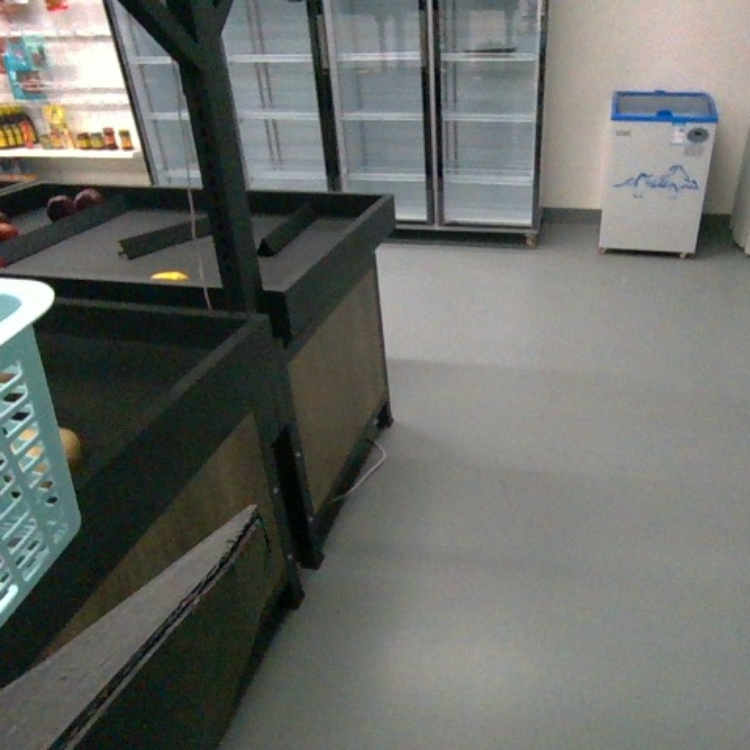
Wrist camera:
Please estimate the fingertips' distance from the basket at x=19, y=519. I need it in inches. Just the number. 14.9
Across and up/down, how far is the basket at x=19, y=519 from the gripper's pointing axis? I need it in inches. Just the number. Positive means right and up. (-10.6, -7.2)
